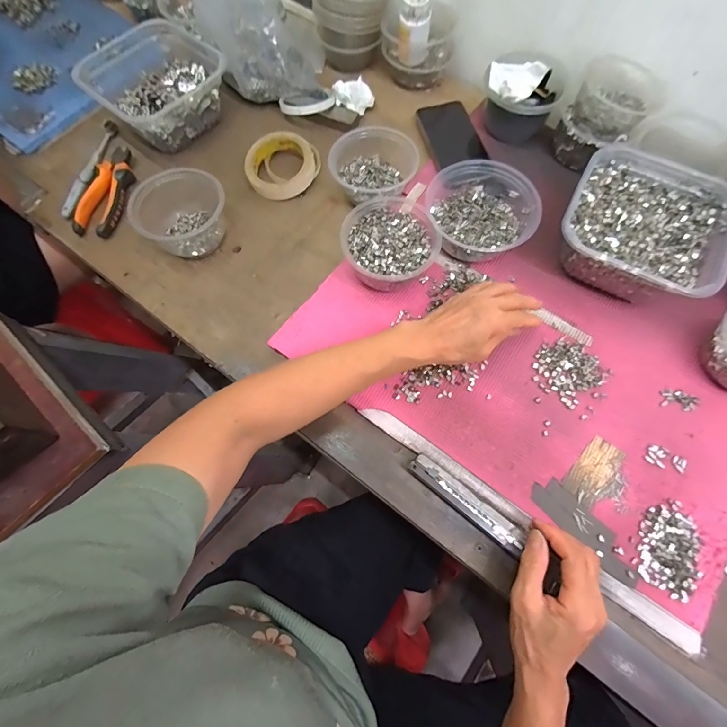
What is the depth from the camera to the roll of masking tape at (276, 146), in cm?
53.6
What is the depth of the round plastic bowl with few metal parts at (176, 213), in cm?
48.1
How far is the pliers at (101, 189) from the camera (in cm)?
52.4
